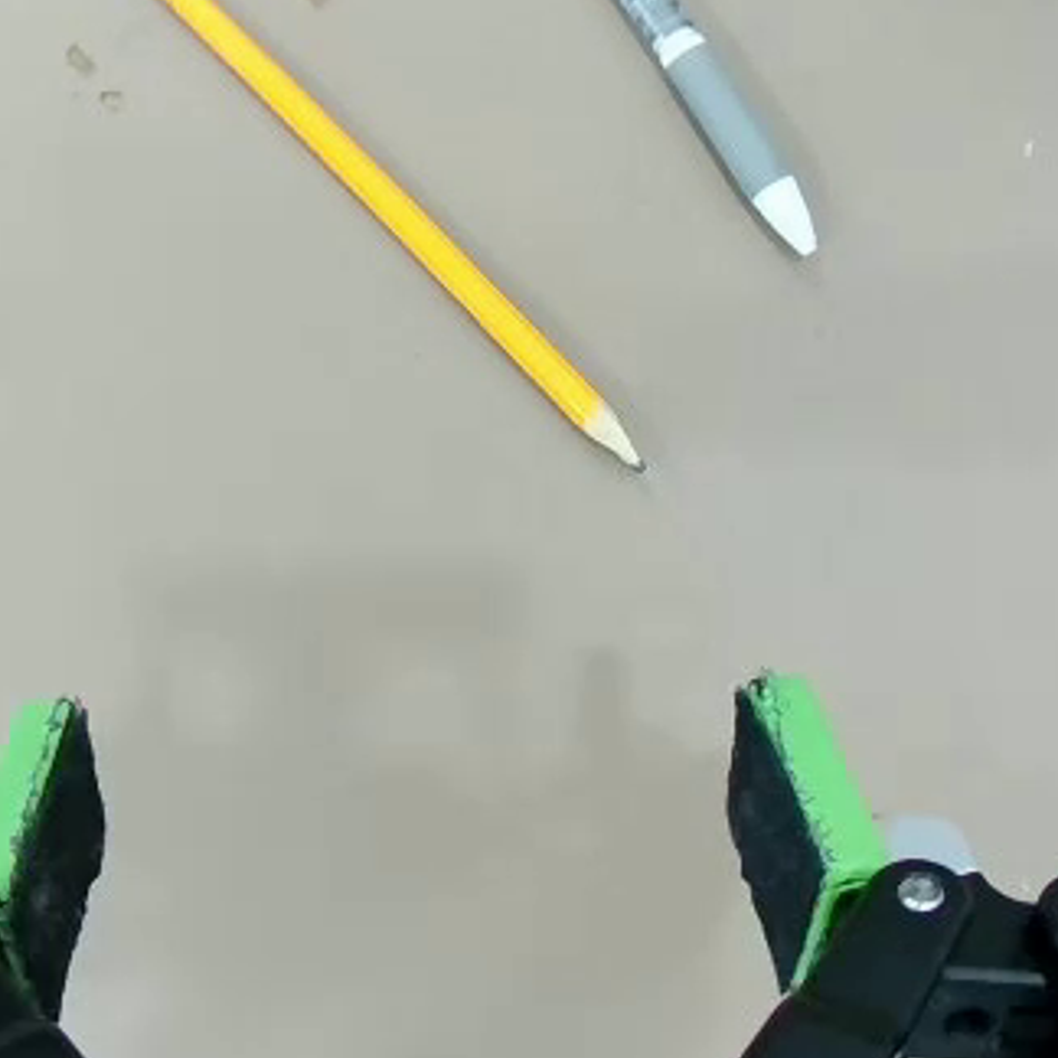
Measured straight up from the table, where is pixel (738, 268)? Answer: It's 0.0 cm up.
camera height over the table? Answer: It's 24.8 cm up.
